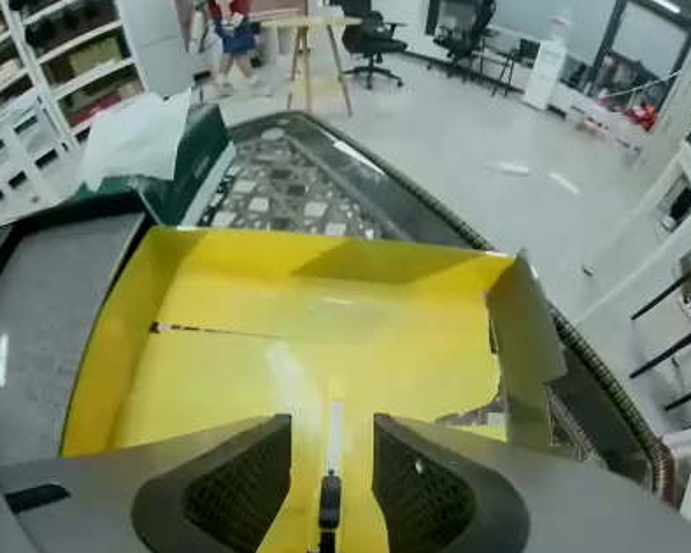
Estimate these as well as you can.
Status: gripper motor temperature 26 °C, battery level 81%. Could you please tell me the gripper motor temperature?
The gripper motor temperature is 26 °C.
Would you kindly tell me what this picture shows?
It shows a wide-angle view from a gripper over an open yellow box on a table, with an office-like room in the background.
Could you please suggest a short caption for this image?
Gripper above an open yellow box
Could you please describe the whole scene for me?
A gripper with two dark, textured fingers is held over an open yellow box on a table with a patterned surface. A dark green box with white paper on it sits nearby. Behind the table is a bright room with a pale floor, shelves, black office chairs, a small wooden table and part of a person.
Okay, how far behind the point at 425,172 does the point at 272,93 sit?
Approx. 0.82 m.
